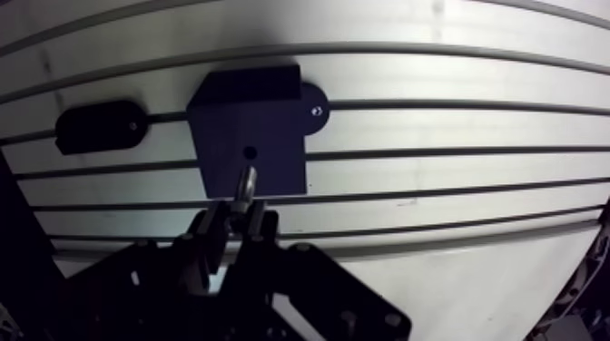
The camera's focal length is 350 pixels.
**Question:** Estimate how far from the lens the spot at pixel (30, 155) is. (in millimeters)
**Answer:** 304 millimeters

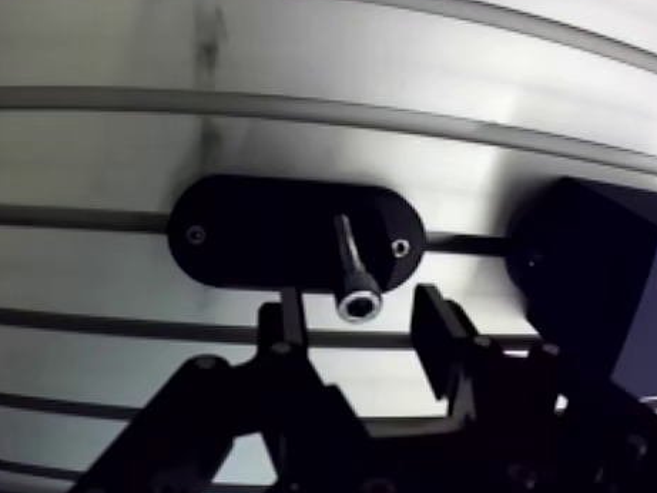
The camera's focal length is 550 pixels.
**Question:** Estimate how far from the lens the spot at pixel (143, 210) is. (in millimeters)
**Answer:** 211 millimeters

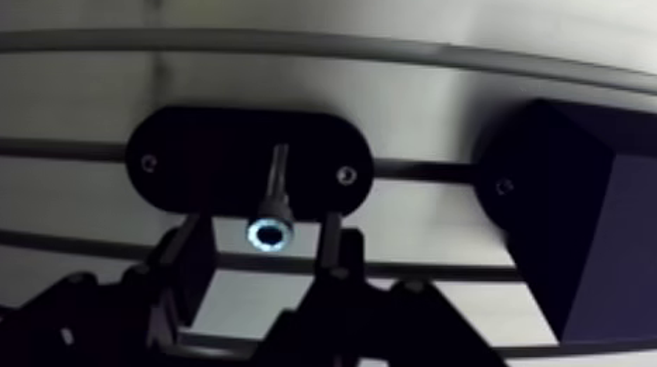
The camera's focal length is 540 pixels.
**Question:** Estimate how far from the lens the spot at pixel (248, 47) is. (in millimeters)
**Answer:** 214 millimeters

